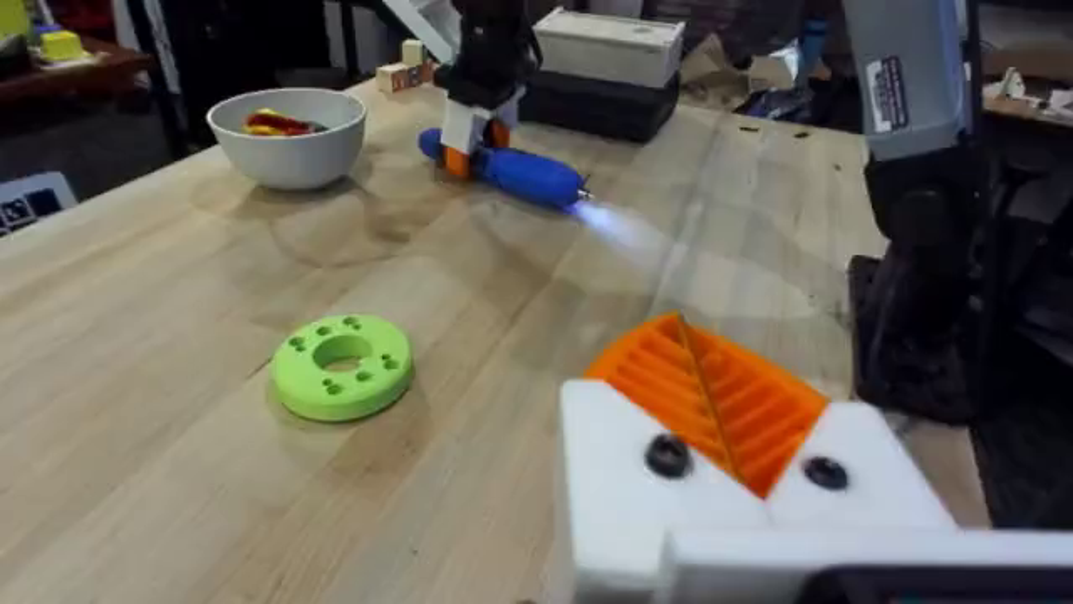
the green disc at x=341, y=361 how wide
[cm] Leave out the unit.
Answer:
8.7
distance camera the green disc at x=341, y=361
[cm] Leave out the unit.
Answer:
41.7
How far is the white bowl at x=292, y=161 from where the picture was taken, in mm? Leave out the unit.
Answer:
576
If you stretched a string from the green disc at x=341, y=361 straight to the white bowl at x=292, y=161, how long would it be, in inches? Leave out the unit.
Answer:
10.0
